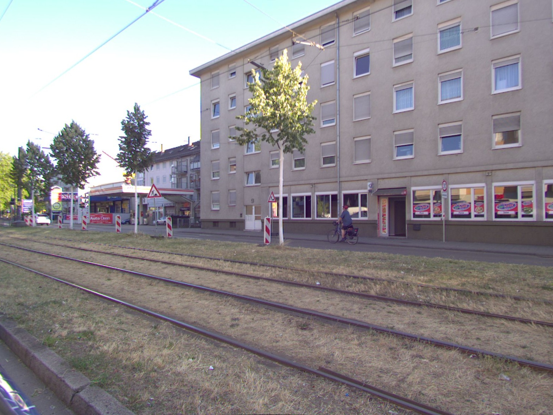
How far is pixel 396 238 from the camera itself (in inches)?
809

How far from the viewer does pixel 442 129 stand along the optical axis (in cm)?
1886

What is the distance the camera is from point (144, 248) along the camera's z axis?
14.6m

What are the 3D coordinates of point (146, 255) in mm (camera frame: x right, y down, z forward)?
(-4559, 1642, 12064)

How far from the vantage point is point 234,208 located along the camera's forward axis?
29.2 m

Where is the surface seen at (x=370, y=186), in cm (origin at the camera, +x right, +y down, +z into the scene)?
(566, -124, 2087)

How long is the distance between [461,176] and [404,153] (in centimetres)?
706

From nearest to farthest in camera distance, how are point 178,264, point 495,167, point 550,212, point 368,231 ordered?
point 178,264
point 550,212
point 495,167
point 368,231

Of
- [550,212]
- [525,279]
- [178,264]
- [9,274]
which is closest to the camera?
[525,279]

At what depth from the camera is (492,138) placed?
1730 centimetres

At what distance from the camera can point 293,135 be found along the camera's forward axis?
1196 centimetres

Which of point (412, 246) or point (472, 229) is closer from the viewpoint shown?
point (412, 246)

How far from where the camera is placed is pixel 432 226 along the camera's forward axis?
62.6 ft

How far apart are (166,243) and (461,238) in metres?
15.0

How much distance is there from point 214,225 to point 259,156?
7902 mm

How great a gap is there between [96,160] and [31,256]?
17.1 metres

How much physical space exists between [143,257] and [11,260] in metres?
3.96

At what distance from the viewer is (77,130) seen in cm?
2641

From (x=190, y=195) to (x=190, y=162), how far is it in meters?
8.51

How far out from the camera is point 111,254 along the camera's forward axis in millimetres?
12276

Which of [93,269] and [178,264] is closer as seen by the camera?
[93,269]

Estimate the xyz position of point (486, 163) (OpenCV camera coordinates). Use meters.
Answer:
(10.57, -2.14, 17.42)

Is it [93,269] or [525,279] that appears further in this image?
[93,269]
